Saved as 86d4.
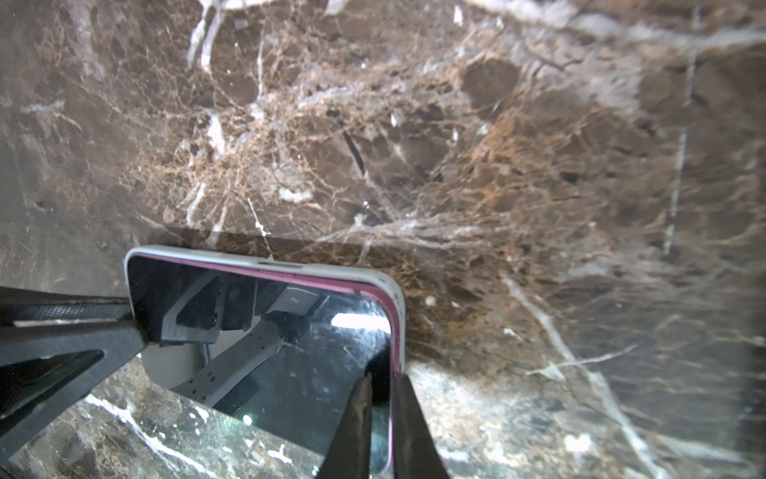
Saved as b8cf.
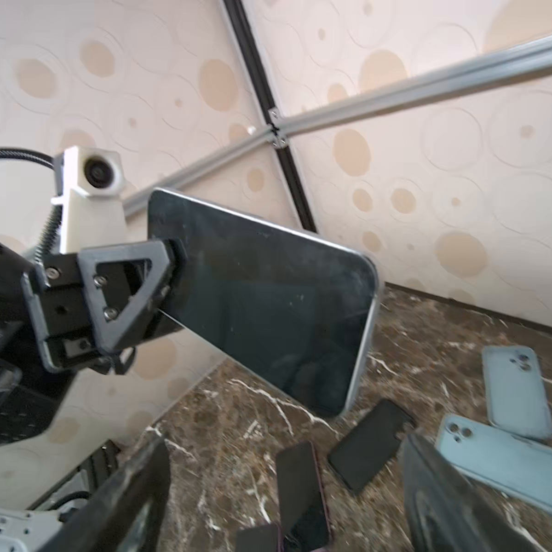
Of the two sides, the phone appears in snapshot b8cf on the right.
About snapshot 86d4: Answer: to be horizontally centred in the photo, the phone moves right.
